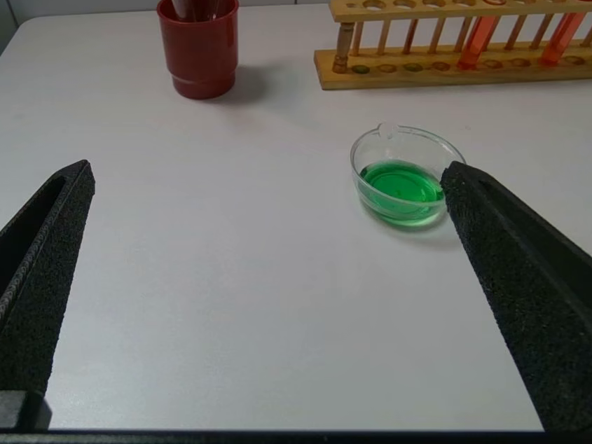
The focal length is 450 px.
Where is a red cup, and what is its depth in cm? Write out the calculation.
Position in the image: (199, 42)
Endpoints: (165, 50), (237, 36)
Size in pixels = sqrt((237 - 165)^2 + (50 - 36)^2) = 73 px
Actual size: about 7.4 cm
Depth = focal length * actual size / size in pixels = 450 * 7.4 / 73 = 45.6 cm
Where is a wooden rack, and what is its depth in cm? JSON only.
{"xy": [352, 66], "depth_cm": 50.0}
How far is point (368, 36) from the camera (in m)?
0.562
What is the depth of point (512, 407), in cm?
26.3
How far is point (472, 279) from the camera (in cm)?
32.2
